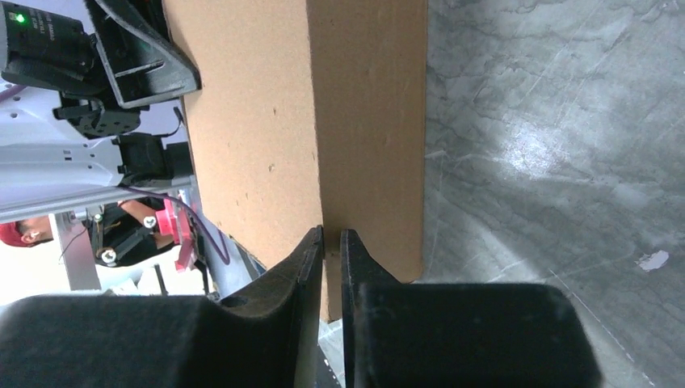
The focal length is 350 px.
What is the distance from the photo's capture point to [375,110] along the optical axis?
14.2cm

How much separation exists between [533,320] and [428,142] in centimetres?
14.1

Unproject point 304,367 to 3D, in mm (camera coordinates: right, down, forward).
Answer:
(-11, 45, 90)

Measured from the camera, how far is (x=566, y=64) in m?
0.109

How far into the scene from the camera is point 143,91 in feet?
0.876

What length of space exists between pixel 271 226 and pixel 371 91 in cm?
8.8

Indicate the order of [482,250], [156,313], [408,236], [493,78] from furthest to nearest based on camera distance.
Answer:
[408,236], [482,250], [493,78], [156,313]

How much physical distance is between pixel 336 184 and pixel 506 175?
66 millimetres

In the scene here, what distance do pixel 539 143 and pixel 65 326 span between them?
0.431 ft

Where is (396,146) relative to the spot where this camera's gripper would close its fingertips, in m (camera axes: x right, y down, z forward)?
(0.026, -0.038, 0.003)

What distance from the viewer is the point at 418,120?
6.25 inches

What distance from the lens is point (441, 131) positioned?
158 millimetres

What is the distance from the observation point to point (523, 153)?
0.416ft

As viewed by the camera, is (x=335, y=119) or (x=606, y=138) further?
(x=335, y=119)

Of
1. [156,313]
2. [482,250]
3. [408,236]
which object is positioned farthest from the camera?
[408,236]

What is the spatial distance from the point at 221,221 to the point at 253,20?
0.497ft

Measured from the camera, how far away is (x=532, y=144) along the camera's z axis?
12.3 centimetres

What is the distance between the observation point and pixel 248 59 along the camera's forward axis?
168 millimetres

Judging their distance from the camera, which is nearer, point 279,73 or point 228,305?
point 228,305

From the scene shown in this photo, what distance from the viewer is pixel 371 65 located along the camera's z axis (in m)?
0.137

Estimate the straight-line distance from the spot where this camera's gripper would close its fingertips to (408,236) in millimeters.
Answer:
42

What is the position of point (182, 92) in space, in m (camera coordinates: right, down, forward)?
(-0.117, -0.070, 0.244)

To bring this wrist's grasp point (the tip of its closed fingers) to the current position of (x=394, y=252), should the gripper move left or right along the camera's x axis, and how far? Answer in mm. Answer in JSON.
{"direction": "right", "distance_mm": 28}

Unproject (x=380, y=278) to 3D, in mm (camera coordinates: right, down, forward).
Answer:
(8, 22, 88)

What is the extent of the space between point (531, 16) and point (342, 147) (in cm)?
7.8

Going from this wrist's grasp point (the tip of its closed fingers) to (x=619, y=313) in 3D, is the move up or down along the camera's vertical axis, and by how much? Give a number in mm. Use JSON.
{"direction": "down", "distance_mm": 20}

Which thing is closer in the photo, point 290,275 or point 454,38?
point 290,275
